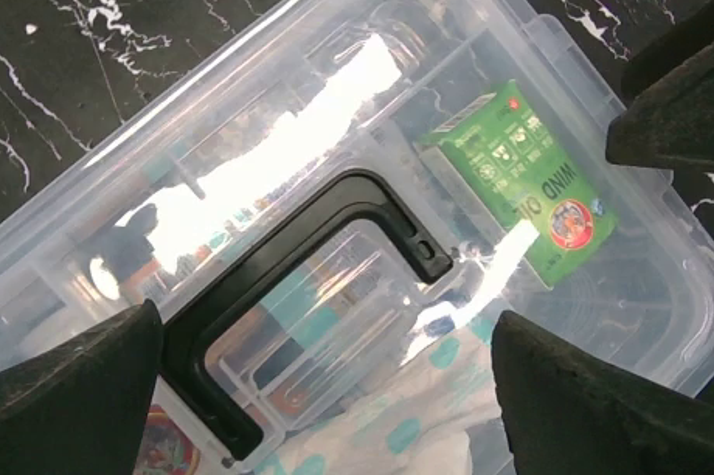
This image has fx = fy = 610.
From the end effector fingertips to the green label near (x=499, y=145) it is 0.077 m.
